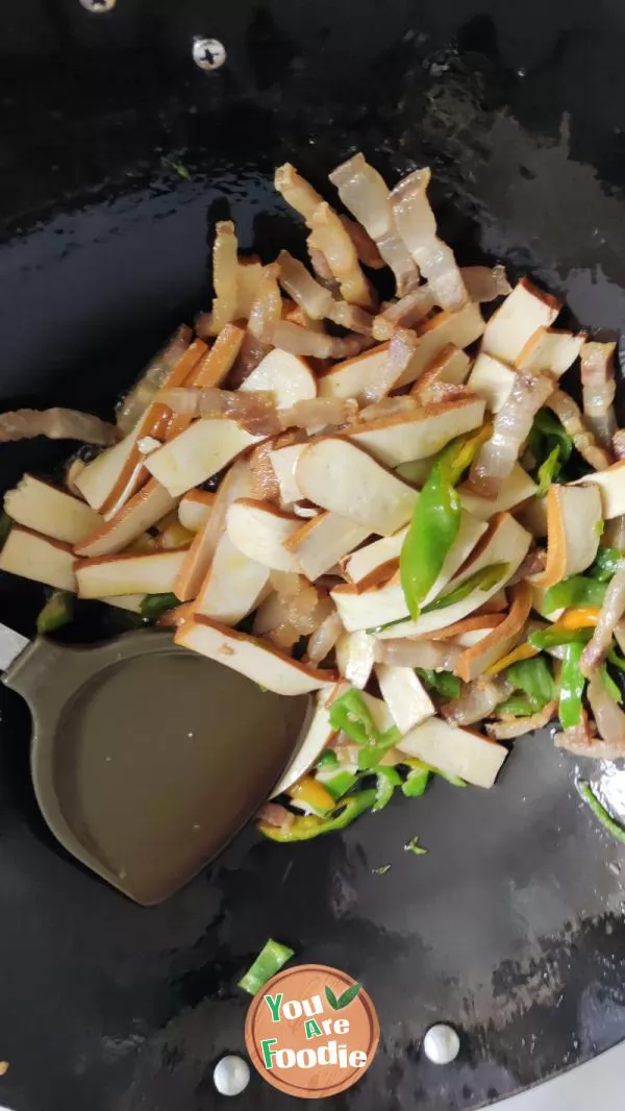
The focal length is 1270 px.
distance from the spot at pixel <477, 380> to the sliced green chili pepper at pixel <435, 520> is roughly 5.4 cm
distance from the spot at pixel <213, 30> to the spot at pixel <167, 780> is roughly 25.5 cm
Comparing how far the spot at pixel <167, 780> and the sliced green chili pepper at pixel <435, 520> are from the camera, the farther is the spot at pixel <167, 780>.
The range from the camera to the spot at pixel <213, 30> is 36.3 cm.
The estimated depth of the spot at pixel <477, 380> from the camera is 42.4 cm.
